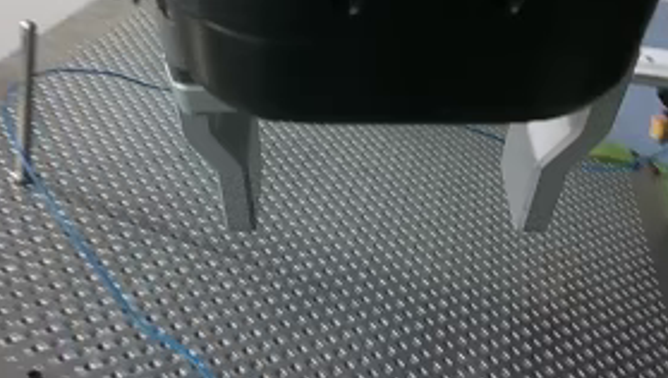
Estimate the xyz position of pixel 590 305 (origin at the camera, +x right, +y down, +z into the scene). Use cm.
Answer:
(25.6, 11.6, 73.2)

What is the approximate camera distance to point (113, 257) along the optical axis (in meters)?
0.614

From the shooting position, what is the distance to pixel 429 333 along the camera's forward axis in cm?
63.8

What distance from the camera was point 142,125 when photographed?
0.781m

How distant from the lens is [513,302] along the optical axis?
70.3 cm

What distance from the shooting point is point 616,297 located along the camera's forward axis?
2.473 feet

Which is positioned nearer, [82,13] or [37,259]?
[37,259]

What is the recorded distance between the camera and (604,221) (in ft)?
2.868

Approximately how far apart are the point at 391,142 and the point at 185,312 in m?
0.393

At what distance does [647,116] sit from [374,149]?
492mm

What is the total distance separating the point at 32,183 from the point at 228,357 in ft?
0.843

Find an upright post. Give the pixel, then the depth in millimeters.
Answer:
[25,101], 614 millimeters

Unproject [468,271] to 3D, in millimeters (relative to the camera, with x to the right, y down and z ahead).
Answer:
(133, 82, 724)

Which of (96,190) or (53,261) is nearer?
(53,261)

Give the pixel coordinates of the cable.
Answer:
(120, 295)

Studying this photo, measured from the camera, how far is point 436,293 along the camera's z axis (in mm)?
687

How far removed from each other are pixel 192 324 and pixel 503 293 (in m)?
0.308

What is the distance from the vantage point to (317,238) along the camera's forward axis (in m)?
0.704

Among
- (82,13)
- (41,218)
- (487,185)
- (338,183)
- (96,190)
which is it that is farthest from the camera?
(82,13)
